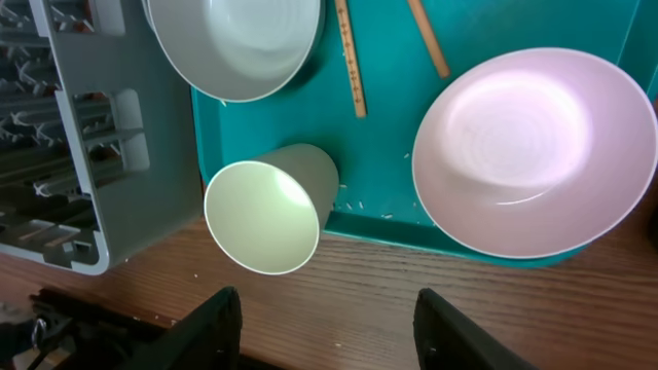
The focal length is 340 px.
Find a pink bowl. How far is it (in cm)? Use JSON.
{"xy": [535, 149], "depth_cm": 21.3}
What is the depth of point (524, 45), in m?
0.202
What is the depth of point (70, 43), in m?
0.193
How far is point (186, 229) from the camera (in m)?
0.340
